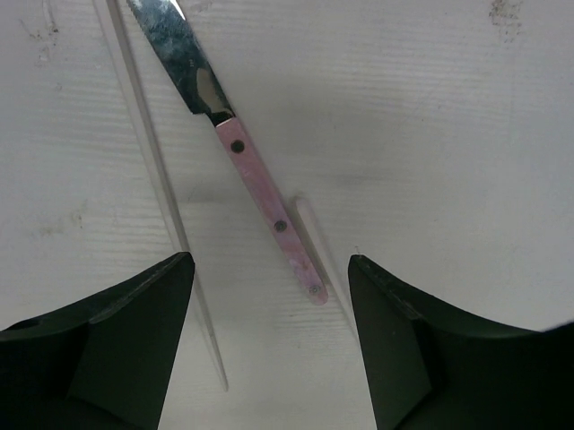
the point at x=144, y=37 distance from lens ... 0.141 metres
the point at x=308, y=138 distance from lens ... 0.168 metres
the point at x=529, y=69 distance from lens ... 0.169 metres
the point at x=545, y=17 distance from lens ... 0.160 metres
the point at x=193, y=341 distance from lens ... 0.210 metres
